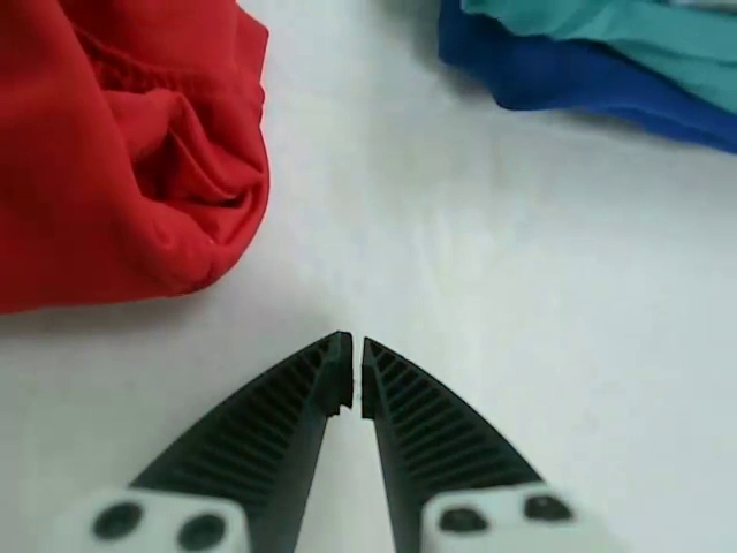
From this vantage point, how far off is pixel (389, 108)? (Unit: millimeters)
136 millimeters.

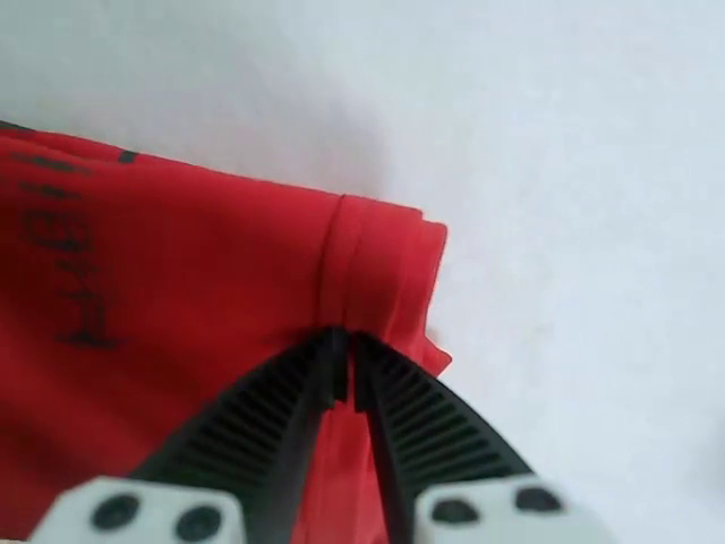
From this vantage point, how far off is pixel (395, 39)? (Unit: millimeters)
133 millimeters.

